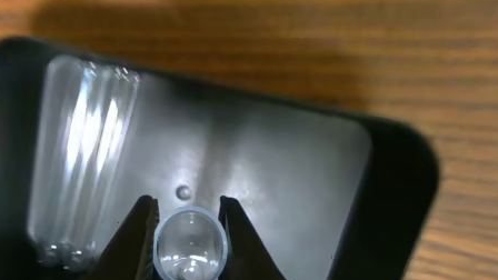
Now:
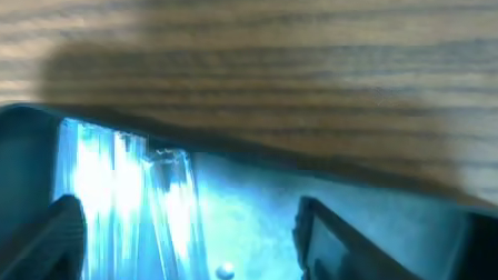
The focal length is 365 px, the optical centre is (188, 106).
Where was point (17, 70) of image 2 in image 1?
[7, 21]
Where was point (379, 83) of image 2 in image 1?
[306, 36]
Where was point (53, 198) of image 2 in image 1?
[39, 133]
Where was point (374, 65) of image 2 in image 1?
[302, 21]
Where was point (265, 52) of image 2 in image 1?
[217, 9]
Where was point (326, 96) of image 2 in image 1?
[265, 45]
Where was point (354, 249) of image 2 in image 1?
on the gripper
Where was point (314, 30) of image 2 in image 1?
out of view
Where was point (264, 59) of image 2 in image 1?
[216, 15]
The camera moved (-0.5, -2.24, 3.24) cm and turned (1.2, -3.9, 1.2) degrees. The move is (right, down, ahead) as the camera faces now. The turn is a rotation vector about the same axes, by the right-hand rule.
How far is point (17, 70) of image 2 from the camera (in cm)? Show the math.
Same point in image 1: (7, 21)
Lens distortion: small
With the camera's turn undone = (7, 21) rotated by (-1.2, 3.9, -1.2) degrees = (36, 35)
Parallax in y = 35 - 70 = -35 px
Pixels from centre = 35 - 106 = -71 px
Depth = (focal length × move down - pixels from centre × move ahead) / parallax = (365 × (-2.24) - (-71) × 3.24) / (-35) = (-817.6 - (-230.04)) / (-35) = -587.56 / (-35) = 16.8 cm
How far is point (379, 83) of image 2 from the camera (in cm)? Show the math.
Same point in image 1: (306, 36)
Lens distortion: small
With the camera's turn undone = (306, 36) rotated by (-1.2, 3.9, -1.2) degrees = (332, 40)
Parallax in x = 332 - 379 = -47 px
Pixels from centre = 332 - 188 = 144 px
Depth = (focal length × move right - pixels from centre × move ahead) / parallax = (365 × (-0.5) - 144 × 3.24) / (-47) = (-182.5 - 466.56) / (-47) = -649.06 / (-47) = 13.8 cm
